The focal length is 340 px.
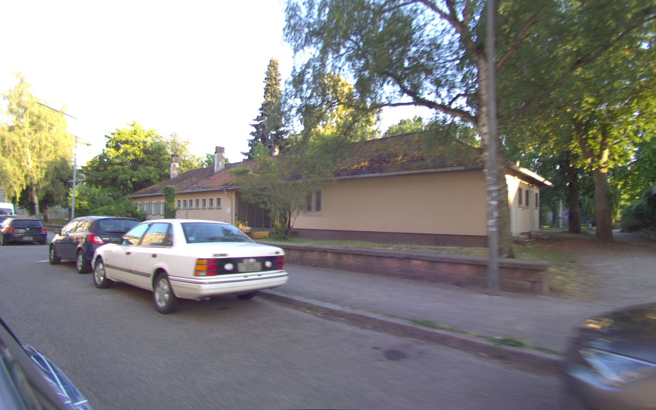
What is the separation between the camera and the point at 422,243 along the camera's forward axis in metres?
15.3

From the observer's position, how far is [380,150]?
779 inches

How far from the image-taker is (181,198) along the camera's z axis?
30175mm

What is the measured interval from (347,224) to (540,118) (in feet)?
35.6

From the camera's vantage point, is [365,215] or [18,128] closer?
[365,215]

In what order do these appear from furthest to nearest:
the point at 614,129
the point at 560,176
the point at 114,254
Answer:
1. the point at 560,176
2. the point at 614,129
3. the point at 114,254

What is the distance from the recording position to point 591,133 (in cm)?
1632

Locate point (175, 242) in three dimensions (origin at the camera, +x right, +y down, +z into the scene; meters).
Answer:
(-2.25, 0.57, 5.19)

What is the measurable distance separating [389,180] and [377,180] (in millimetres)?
680

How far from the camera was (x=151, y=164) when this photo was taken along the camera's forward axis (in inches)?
1700

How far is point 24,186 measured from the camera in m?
42.5

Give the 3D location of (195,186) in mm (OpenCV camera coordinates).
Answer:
(-11021, -1471, 29460)

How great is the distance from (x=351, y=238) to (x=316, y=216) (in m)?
2.65

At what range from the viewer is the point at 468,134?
35.0ft

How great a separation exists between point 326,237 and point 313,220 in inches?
53.3

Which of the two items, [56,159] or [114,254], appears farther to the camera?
[56,159]

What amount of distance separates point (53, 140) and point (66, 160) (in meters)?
2.39

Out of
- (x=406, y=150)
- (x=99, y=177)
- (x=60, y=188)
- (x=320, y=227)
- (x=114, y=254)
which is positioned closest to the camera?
(x=114, y=254)

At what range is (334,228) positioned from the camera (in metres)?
18.7

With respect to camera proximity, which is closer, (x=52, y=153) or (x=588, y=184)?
(x=588, y=184)

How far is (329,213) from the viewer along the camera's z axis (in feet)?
62.0

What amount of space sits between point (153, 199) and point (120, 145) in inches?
582

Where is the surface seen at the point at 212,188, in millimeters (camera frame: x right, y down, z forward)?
(-8518, -1155, 26217)
